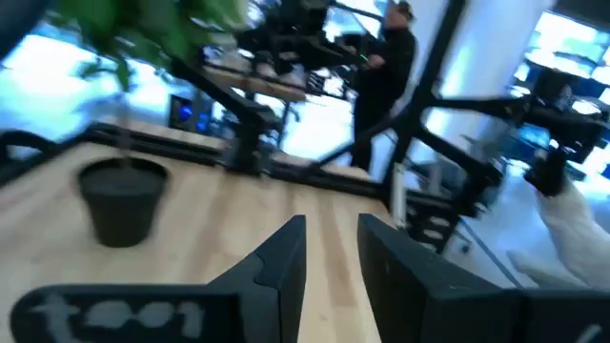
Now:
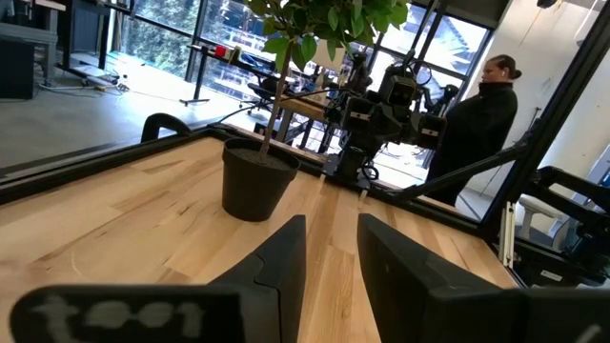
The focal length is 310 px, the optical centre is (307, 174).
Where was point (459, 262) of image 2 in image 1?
[353, 233]
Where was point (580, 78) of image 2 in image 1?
[443, 45]
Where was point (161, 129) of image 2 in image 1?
[16, 148]
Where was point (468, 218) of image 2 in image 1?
[368, 181]
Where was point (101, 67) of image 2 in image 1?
out of view
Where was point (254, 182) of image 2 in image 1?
[119, 210]
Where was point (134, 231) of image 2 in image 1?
out of view
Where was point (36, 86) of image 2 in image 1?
out of view
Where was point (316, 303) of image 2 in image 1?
hidden
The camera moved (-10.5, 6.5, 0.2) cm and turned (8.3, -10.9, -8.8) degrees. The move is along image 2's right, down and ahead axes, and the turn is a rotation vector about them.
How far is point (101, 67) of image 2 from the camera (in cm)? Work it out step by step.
Match in image 1: out of view, so can't triangulate
Depth ≈ 413.1 cm
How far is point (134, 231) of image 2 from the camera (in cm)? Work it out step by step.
Match in image 1: out of view, so can't triangulate
Depth ≈ 36.7 cm
